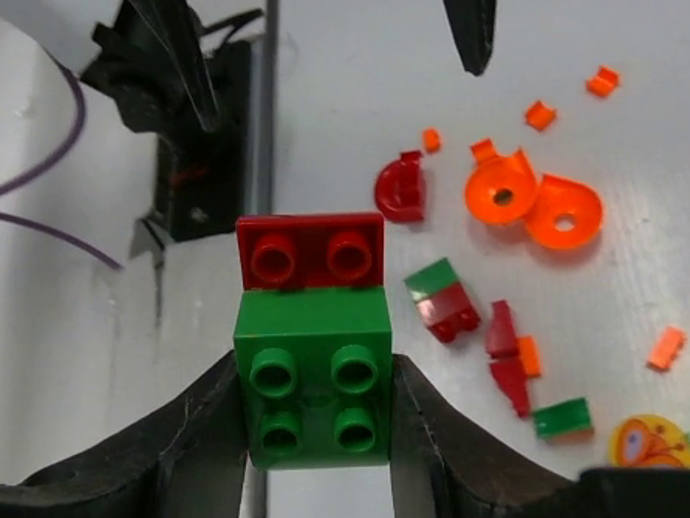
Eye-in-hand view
The distance from the camera to the spot at pixel <248, 22> is 574 millimetres.
Going straight from the red brick at pixel <310, 252> to the green brick at pixel <314, 379> covers 27 millimetres.
In this image, the depth of the spot at pixel <200, 110> is roughly 172 millimetres.
Checking the green brick at pixel <314, 379> against the spot at pixel <537, 228>, the one with less depth is the green brick at pixel <314, 379>.
In terms of distance to the camera, between the spot at pixel <365, 456> and the spot at pixel <475, 387> the larger belongs to the spot at pixel <475, 387>.
The real-world distance between the spot at pixel <200, 110> and the spot at pixel <409, 374> is approximately 97 millimetres.
The z-distance from the camera to the red brick at pixel <310, 252> is 132 millimetres.
